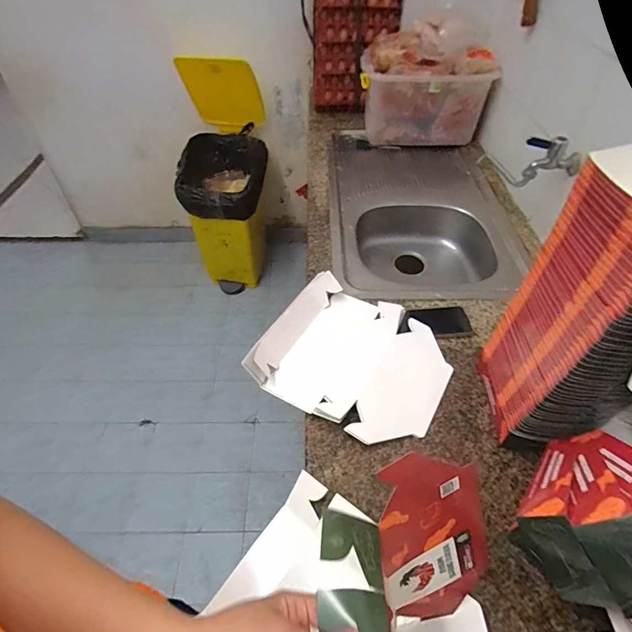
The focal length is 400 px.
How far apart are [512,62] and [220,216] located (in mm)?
1158

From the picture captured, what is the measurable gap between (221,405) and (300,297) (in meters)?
0.938

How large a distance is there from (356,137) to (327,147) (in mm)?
129

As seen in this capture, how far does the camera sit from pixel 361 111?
142.0 cm

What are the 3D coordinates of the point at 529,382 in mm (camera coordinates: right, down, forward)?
(312, 98, 582)

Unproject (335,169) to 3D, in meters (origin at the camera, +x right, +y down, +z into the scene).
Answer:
(0.061, -0.465, 1.258)

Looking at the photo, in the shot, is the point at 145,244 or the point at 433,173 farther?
the point at 145,244

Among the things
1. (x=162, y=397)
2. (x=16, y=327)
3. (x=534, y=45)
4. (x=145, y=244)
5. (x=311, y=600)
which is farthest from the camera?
(x=145, y=244)

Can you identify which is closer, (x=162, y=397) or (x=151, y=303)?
(x=162, y=397)

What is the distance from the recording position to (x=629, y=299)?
407 mm

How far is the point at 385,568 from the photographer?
422 mm

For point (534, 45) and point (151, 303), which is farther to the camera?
point (151, 303)

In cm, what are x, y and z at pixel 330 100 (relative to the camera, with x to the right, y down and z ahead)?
(5.5, -80.8, 148.3)

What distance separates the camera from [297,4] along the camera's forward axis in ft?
4.843

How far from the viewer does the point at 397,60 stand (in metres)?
1.197

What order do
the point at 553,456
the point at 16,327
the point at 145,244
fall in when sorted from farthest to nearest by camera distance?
the point at 145,244 > the point at 16,327 > the point at 553,456

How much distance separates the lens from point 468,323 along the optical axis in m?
0.840

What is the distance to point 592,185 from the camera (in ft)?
1.483

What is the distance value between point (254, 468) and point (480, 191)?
119.9 centimetres

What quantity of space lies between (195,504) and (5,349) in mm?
1258

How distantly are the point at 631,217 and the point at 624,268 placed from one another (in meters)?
0.052

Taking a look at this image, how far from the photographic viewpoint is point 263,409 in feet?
5.219

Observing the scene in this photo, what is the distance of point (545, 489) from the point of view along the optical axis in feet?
1.608
